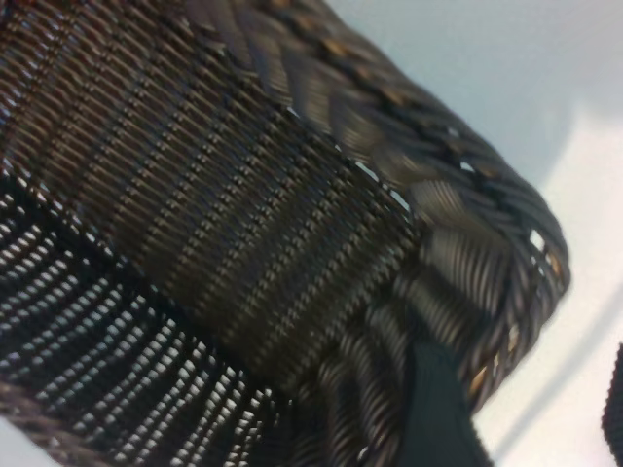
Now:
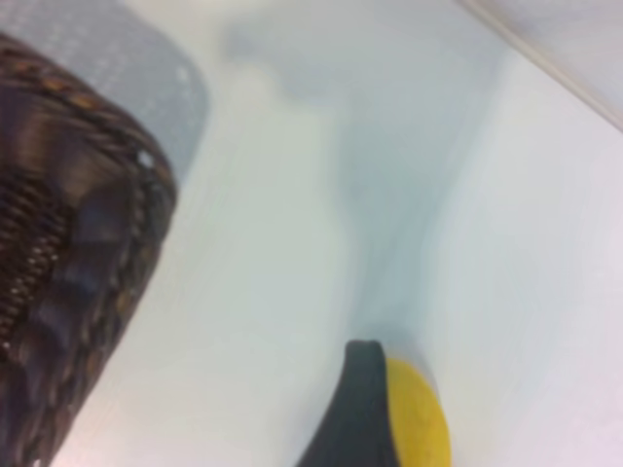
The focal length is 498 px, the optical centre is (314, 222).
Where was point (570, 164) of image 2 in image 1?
out of view
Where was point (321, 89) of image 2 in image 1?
out of view
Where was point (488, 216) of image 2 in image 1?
out of view
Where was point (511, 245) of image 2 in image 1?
out of view
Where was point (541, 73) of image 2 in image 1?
out of view
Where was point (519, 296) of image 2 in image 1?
out of view
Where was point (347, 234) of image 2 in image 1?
out of view
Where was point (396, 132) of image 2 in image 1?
out of view
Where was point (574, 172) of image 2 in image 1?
out of view
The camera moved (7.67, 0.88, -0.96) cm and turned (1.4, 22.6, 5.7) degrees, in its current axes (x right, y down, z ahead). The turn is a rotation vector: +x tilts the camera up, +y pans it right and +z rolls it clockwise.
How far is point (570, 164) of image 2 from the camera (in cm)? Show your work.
Match in image 1: out of view, so can't triangulate
Estimated depth ≈ 38.6 cm
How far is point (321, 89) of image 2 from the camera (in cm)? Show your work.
Match in image 1: out of view, so can't triangulate
Estimated depth ≈ 33.0 cm
